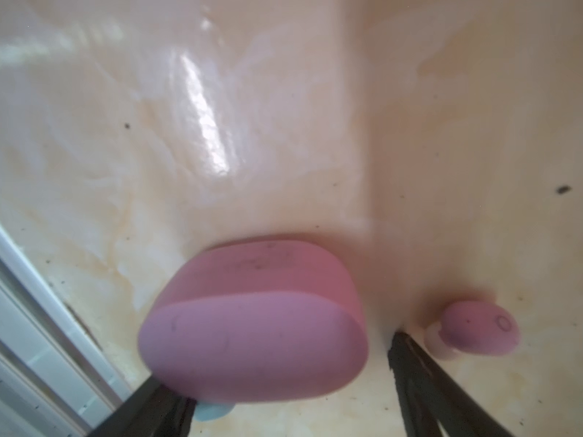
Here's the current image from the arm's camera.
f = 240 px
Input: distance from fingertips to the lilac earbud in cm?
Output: approximately 6.2cm
